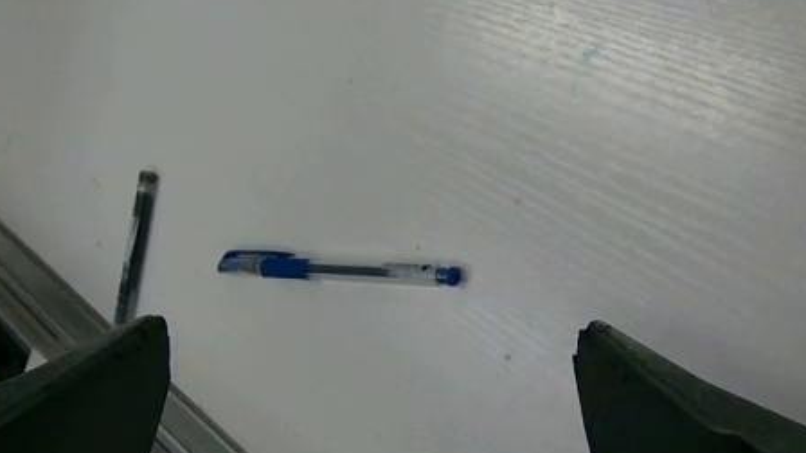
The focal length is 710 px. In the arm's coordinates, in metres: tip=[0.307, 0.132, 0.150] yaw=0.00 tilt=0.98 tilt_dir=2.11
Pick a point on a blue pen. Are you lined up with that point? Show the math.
Blue pen: pixel (263, 263)
Spot straight below the gripper: (608, 276)
Error right in the picture ≈ -0.174 m
Error up in the picture ≈ -0.006 m
Picture right, in the arm's axes = (cos(yaw), sin(yaw)) = (cos(0.00), sin(0.00)) = (1.000, 0.000)
Picture up, in the arm's axes = (-sin(yaw), cos(yaw)) = (0.000, 1.000)
Move = error right × picture right + error up × picture up = -0.174 × (1.000, 0.000) + (-0.006) × (0.000, 1.000) = (-0.174, -0.006) m
Target = tip + move = (0.307, 0.132) + (-0.174, -0.006) = (0.133, 0.126) m
Length of the move = √((-0.174)² + (-0.006)²) = 0.174 m
Lined up (within 0.02 m)? 0.174 ≥ 0.02, so no
